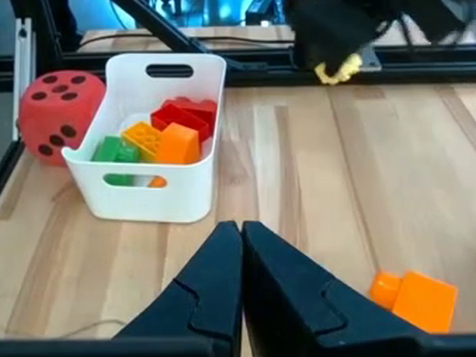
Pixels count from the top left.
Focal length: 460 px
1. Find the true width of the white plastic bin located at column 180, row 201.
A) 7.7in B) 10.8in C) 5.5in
C
